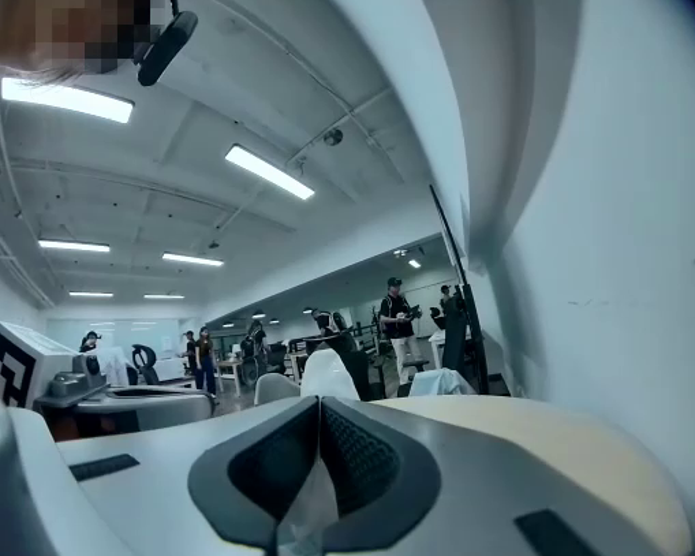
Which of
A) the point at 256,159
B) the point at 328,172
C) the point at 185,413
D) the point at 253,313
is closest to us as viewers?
the point at 185,413

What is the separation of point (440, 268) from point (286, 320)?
4.273m

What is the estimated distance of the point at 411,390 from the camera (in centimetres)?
121.0

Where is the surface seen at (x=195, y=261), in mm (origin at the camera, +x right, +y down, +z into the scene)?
(-2943, -364, 3424)

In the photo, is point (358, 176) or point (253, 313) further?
point (253, 313)

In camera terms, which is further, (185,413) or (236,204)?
(236,204)

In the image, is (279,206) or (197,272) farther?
(197,272)

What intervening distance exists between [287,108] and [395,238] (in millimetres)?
2297

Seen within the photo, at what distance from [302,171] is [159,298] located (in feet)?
18.103

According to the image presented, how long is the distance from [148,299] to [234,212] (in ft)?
13.657

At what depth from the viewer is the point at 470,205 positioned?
87.1cm

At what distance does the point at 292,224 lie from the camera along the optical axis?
159.40 inches

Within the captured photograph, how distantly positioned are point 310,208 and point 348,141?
1.604 metres

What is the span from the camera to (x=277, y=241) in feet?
14.545

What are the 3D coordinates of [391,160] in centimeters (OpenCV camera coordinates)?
(62.0, -161.3, 266.1)

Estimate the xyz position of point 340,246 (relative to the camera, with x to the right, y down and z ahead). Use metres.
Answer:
(-0.120, -0.568, 3.715)

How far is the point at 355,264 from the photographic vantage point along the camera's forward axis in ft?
11.757

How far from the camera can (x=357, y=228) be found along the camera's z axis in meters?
3.583

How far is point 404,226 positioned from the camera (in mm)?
3191

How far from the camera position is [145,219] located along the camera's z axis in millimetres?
2652

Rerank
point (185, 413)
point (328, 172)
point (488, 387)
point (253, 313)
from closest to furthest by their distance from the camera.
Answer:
1. point (185, 413)
2. point (488, 387)
3. point (328, 172)
4. point (253, 313)

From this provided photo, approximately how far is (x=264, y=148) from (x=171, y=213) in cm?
218.2

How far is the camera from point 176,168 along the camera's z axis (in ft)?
6.586
